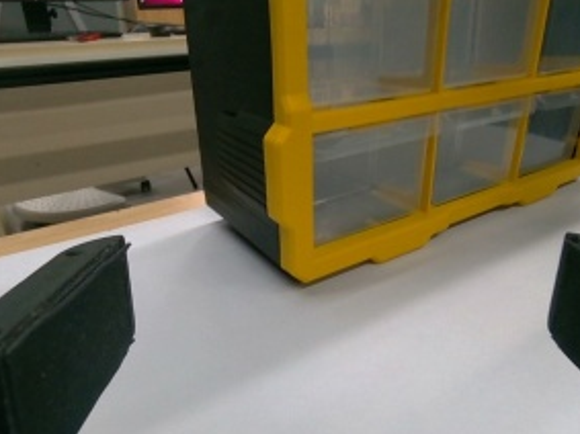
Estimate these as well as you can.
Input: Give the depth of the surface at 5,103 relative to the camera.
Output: About 125.3 cm
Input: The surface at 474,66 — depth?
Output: About 34.6 cm
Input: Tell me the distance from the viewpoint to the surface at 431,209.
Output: About 36.8 cm
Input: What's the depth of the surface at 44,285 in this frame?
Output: About 7.3 cm
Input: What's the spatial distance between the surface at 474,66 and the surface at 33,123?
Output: About 132.8 cm
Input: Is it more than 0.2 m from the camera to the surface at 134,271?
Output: Yes
